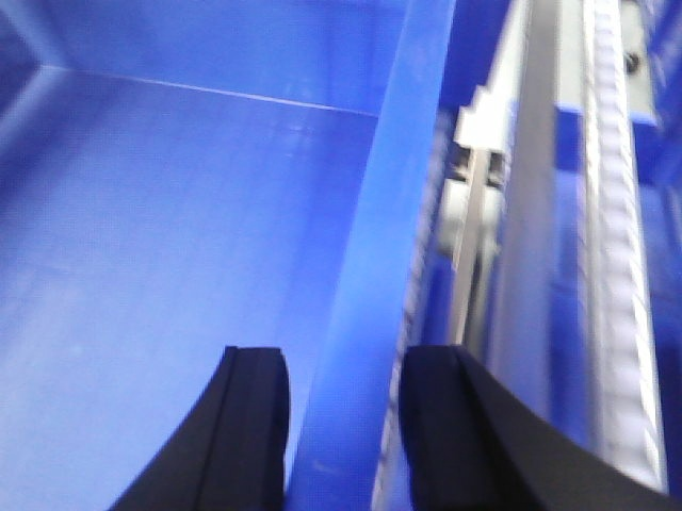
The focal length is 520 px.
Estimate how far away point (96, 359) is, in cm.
28.0
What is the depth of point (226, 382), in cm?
9.6
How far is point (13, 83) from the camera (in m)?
0.390
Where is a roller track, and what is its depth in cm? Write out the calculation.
Position in the image: (614, 213)
Opposite edges: (582, 249), (642, 244)
Size in pixels = √((642 − 582)² + (249 − 244)²) = 60 px
Actual size ≈ 4.7 cm
Distance from the camera = focal length × actual size / size in pixels = 520 × 4.7 / 60 = 40.7 cm
